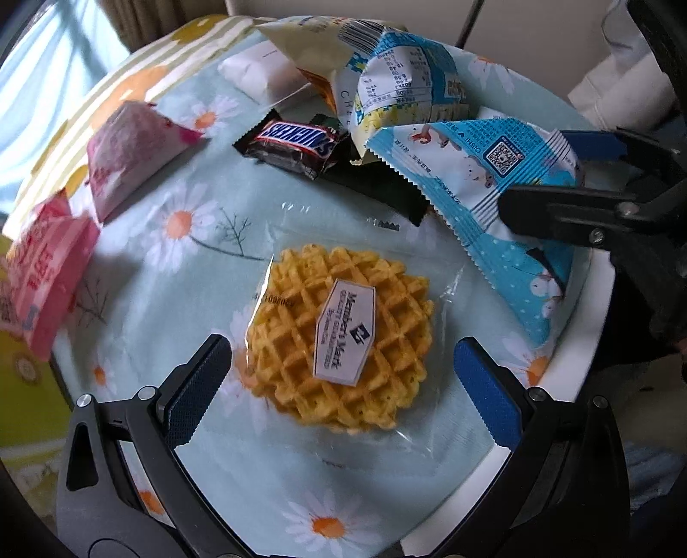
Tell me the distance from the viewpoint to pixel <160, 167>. 142 mm
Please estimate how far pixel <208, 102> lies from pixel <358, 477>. 267 mm
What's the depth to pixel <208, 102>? 163 mm
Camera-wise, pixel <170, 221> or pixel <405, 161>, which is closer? pixel <405, 161>
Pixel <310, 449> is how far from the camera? 100 mm
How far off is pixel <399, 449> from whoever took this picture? 98 mm
